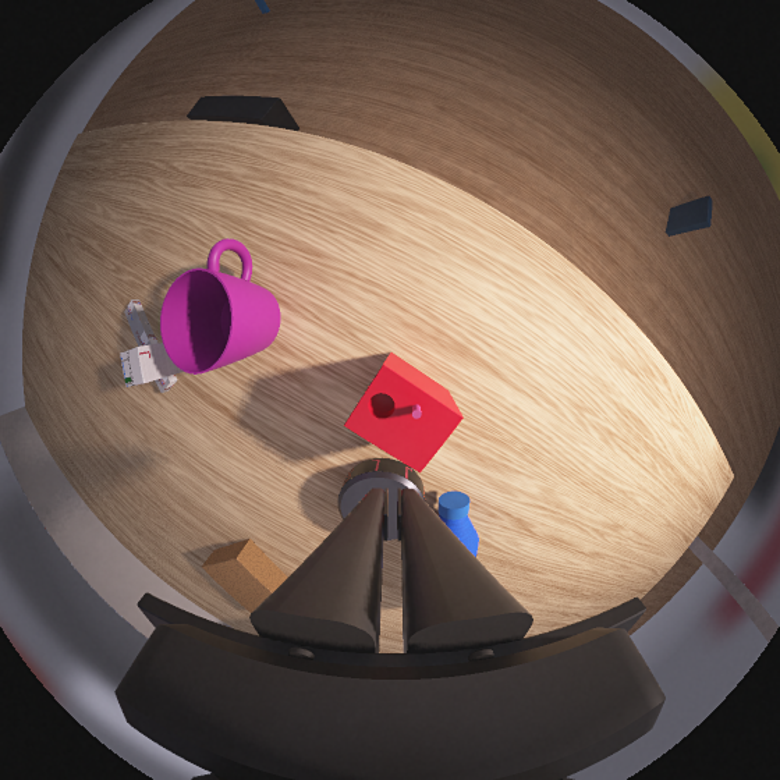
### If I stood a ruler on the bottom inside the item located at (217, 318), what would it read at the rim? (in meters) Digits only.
0.080

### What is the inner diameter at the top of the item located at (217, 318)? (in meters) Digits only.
0.075

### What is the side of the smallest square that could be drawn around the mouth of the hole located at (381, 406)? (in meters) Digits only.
0.017

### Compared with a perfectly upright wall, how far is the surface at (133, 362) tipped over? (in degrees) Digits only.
89

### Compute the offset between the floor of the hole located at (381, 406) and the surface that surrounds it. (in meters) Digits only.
0.014

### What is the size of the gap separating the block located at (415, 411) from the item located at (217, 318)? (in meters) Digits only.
0.096

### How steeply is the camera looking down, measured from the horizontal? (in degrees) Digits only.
76

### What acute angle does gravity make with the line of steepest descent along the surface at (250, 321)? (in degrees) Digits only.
2

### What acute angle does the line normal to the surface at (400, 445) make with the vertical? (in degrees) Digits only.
0

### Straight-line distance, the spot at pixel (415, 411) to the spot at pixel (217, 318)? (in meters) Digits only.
0.217

